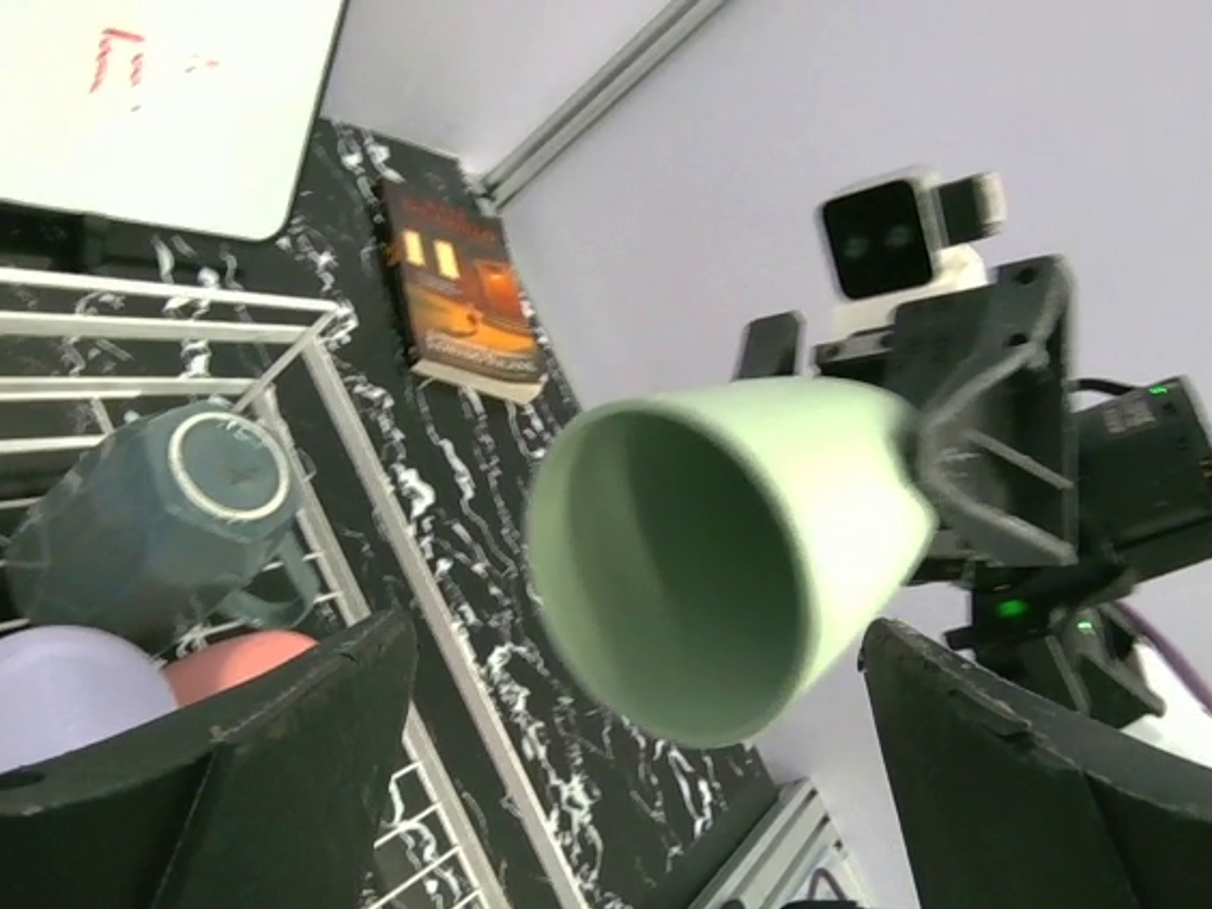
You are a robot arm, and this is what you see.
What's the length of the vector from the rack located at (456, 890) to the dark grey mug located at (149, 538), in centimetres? ~30.0 cm
